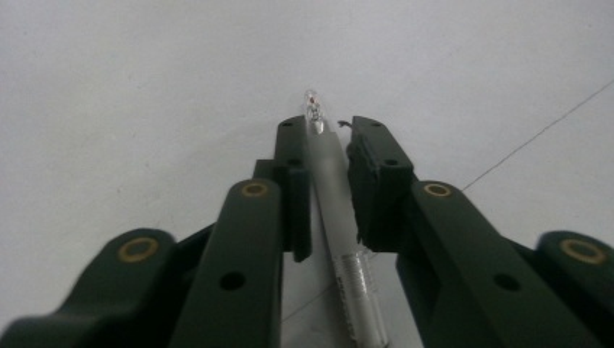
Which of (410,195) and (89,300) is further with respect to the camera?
(410,195)

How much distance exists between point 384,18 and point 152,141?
0.093m

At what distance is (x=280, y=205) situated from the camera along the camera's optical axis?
73 millimetres

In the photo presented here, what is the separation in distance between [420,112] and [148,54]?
0.099 m

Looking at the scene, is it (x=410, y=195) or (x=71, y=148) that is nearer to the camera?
(x=410, y=195)

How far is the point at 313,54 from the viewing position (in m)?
0.112

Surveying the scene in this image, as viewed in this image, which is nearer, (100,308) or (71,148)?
(100,308)

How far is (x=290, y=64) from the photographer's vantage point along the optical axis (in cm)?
11.1

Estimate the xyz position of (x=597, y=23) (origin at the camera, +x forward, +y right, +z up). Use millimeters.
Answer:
(114, 107, 55)

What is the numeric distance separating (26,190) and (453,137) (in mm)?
147

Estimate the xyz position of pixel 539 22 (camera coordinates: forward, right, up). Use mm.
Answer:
(114, 86, 55)

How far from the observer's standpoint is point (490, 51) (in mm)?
113

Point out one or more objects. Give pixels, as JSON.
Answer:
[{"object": "clear pen", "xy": [333, 196]}]

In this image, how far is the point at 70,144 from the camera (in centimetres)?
10.6

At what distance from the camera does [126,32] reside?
0.111 metres

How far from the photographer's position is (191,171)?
106 mm

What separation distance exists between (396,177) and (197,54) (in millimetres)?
82

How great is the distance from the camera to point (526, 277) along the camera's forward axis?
53mm
